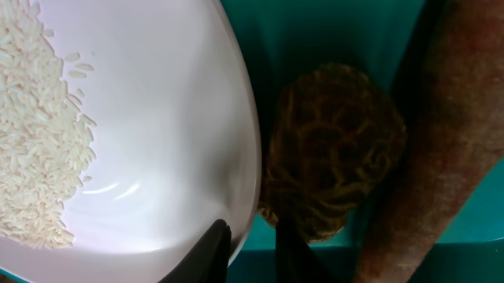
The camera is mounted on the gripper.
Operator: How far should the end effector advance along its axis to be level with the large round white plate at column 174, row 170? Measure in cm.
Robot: 3
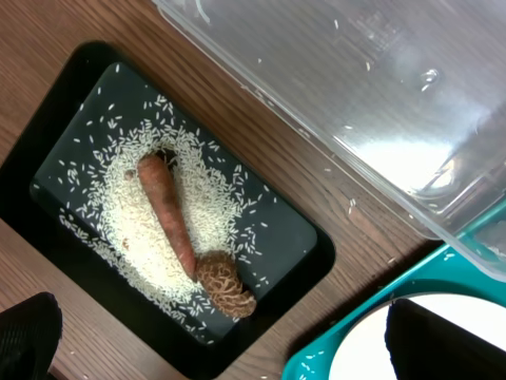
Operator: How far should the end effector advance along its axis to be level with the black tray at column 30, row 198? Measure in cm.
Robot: 24
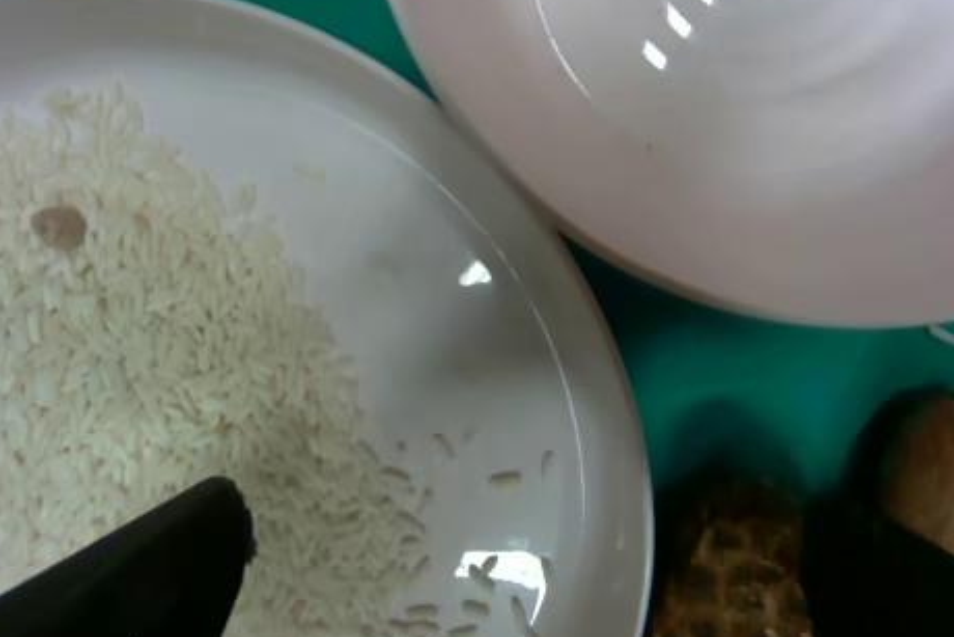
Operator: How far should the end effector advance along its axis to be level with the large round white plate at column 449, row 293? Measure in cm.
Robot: 4
